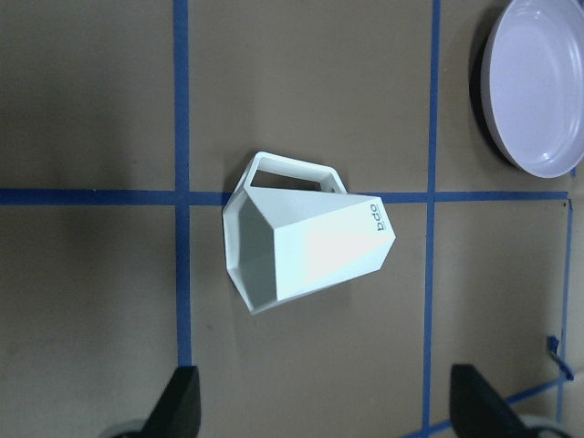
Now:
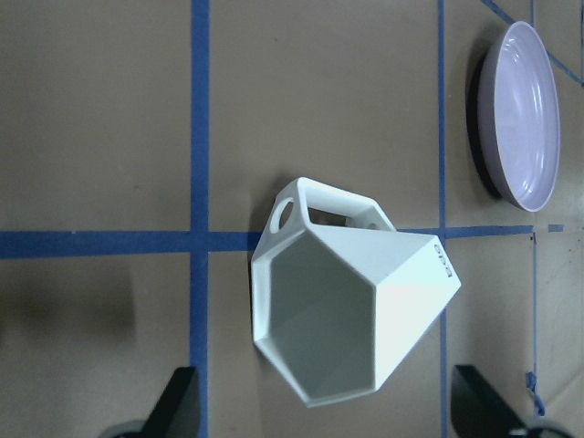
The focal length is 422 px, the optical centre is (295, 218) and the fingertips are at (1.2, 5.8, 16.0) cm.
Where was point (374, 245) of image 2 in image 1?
[297, 202]
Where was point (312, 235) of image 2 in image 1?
[247, 195]
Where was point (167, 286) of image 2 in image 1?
[158, 228]
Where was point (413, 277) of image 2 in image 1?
[328, 227]
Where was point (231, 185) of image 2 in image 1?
[207, 157]
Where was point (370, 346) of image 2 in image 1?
[274, 271]
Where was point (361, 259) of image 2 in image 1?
[276, 211]
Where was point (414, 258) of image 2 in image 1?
[335, 213]
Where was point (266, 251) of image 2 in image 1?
[229, 206]
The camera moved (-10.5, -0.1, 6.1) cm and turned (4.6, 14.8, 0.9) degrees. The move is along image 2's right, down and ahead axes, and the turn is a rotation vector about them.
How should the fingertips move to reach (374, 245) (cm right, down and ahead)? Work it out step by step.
Same point in image 1: (297, 202)
Lens distortion: small
Corrected for the turn = (297, 202) rotated by (-4.6, -14.8, -0.9) degrees = (186, 237)
Shift in x = 186 - 374 = -188 px
Pixels from centre = 186 - 295 = -109 px
Depth = (focal length * move right - pixels from centre * move ahead) / shift = (422 * (-10.5) - (-109) * 6.1) / (-188) = (-4431 - (-664.9)) / (-188) = -3766.1 / (-188) = 20.0 cm
Right of the camera = (x - centre x) * depth / focal length = (374 - 295) * 20.0 / 422 = 3.7 cm
Down from the camera = (y - centre y) * depth / focal length = (245 - 218) * 20.0 / 422 = 1.3 cm
From the fingertips = (right, down, depth) - fingertips = (3.7, 1.3, 20.0) - (1.2, 5.8, 16.0) = (2.5, -4.5, 4.0) cm
Between the fingers? no
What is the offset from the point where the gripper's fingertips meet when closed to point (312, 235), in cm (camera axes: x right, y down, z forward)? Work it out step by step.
Same point in image 1: (247, 195)
Lens distortion: small
Corrected for the turn = (247, 195) rotated by (-4.6, -14.8, -0.9) degrees = (131, 230)
Shift in x = 131 - 312 = -181 px
Pixels from centre = 131 - 295 = -164 px
Depth = (focal length * move right - pixels from centre * move ahead) / shift = (422 * (-10.5) - (-164) * 6.1) / (-181) = (-4431 - (-1000.4)) / (-181) = -3430.6 / (-181) = 19.0 cm
Right of the camera = (x - centre x) * depth / focal length = (312 - 295) * 19.0 / 422 = 0.8 cm
Down from the camera = (y - centre y) * depth / focal length = (235 - 218) * 19.0 / 422 = 0.8 cm
From the fingertips = (right, down, depth) - fingertips = (0.8, 0.8, 19.0) - (1.2, 5.8, 16.0) = (-0.4, -5.0, 3.0) cm
Between the fingers? no
